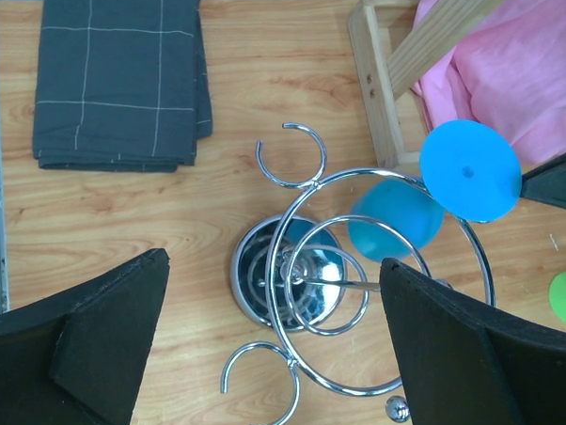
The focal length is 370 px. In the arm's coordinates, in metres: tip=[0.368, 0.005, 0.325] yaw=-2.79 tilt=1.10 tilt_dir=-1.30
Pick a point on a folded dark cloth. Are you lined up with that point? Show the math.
Folded dark cloth: at (117, 75)
Going straight down, the gripper lands at: (234, 283)
Offset right in the picture: about -0.155 m
Offset up in the picture: about 0.241 m
Picture right, in the arm's axes = (cos(yaw), sin(yaw)) = (cos(-2.79), sin(-2.79)) = (-0.939, -0.344)
Picture up, in the arm's axes = (-sin(yaw), cos(yaw)) = (0.344, -0.939)
Move = offset right * picture right + offset up * picture up = -0.155 * (-0.939, -0.344) + 0.241 * (0.344, -0.939) = (0.228, -0.173) m
Goal = tip + move = (0.368, 0.005) + (0.228, -0.173) = (0.596, -0.168) m
Length of the move = sqrt(0.228^2 + (-0.173)^2) = 0.286 m
Lined up (within 0.02 m)? 0.286 >= 0.02, so no
